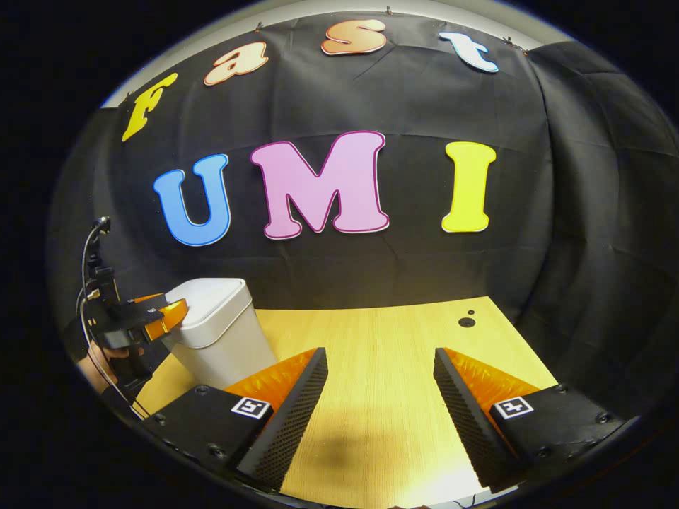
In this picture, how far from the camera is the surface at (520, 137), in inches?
Roughly 17.6 in
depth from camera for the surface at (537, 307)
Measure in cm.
Roughly 64.3 cm
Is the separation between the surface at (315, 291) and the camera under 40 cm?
No
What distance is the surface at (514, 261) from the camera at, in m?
Roughly 0.638 m
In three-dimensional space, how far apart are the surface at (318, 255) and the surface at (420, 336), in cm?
Roughly 40.9 cm
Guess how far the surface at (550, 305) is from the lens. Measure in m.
Roughly 0.574 m
